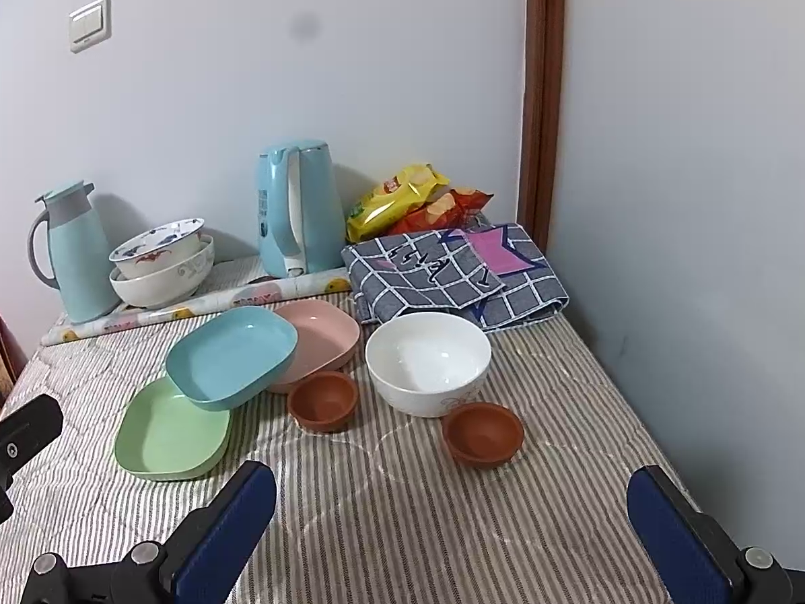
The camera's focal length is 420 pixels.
Operator: i need the depth for the blue kettle at (303,227)
Robot: 54.9 cm
Operator: Tell me the width of the white bowl at (427,360) in the real world.
Robot: 11.8 cm
Operator: Determine whether the pale green plate at (168,440) or the pink plate at (329,336) is closer to the camera.
Robot: The pale green plate
Operator: Give an estimate of the distance between the pale green plate at (168,440) and the pink plate at (329,336).
Robot: 23.5 cm
